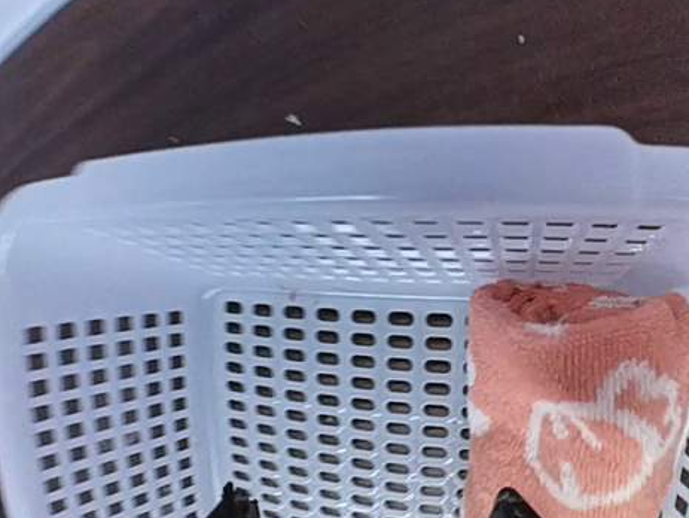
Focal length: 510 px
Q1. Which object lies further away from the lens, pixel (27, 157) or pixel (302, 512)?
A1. pixel (27, 157)

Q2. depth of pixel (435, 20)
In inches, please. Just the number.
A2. 7.9

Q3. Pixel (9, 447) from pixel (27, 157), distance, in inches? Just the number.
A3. 8.4

